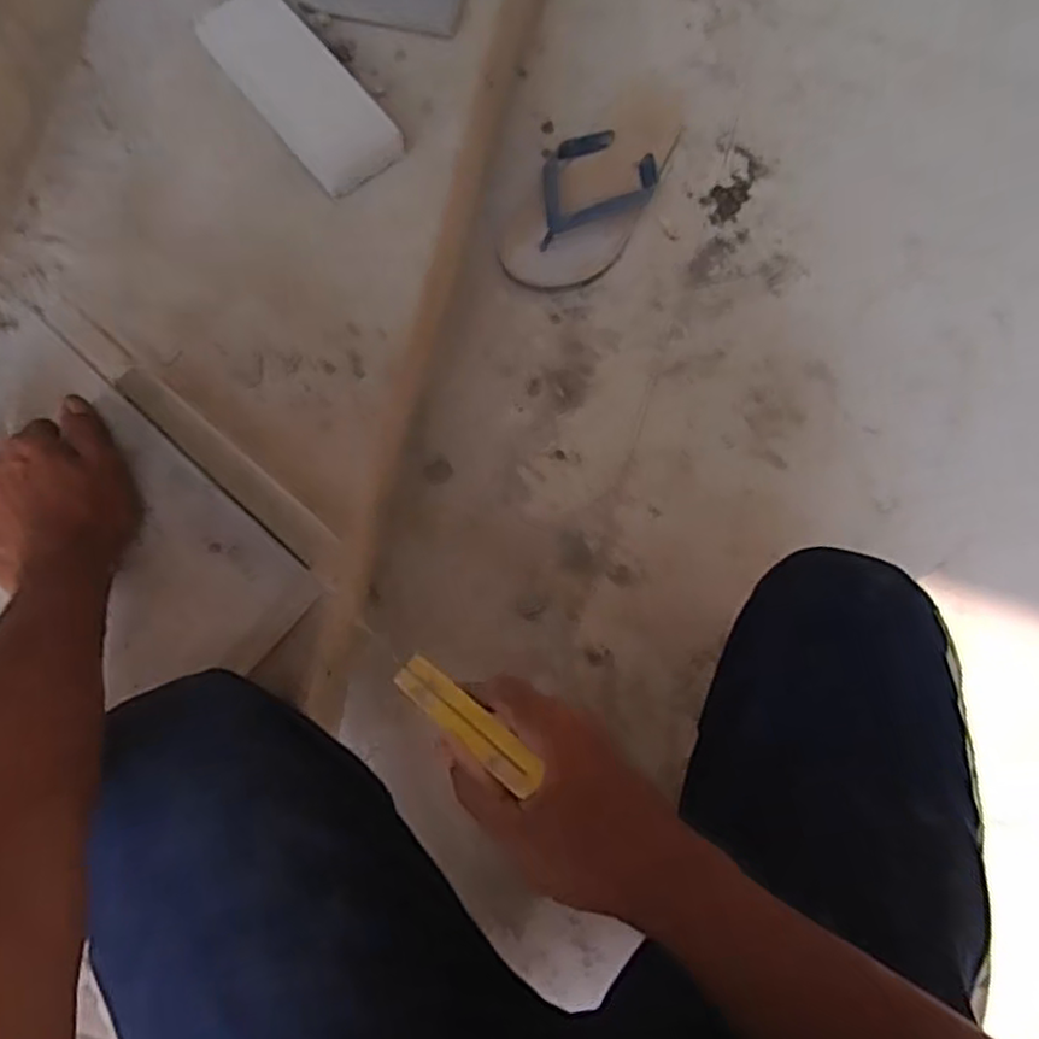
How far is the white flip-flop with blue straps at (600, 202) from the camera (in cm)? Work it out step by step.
Edge pixels: (644, 86), (539, 291)
Real span: about 24.6 cm
Apparent span = sqrt((644 - 539)^2 + (291 - 86)^2) = 230 px
Focal length: about 820 px
Distance from the camera = focal length * real span / apparent span = 820 * 24.6 / 230 = 87.7 cm
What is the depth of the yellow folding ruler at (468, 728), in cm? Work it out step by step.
Edge pixels: (403, 665), (539, 787)
Real span: about 9.6 cm
Apparent span = sqrt((539 - 403)^2 + (787 - 665)^2) = 183 px
Distance from the camera = focal length * real span / apparent span = 820 * 9.6 / 183 = 43.0 cm
